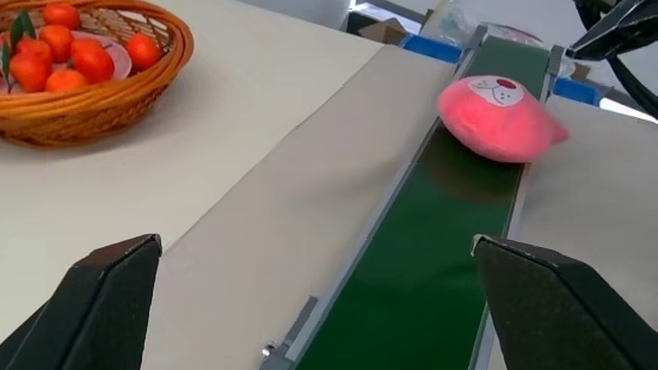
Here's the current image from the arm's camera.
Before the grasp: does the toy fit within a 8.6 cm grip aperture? yes
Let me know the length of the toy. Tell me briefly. close to 8.8 cm
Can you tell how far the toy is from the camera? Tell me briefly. Close to 35.7 cm.
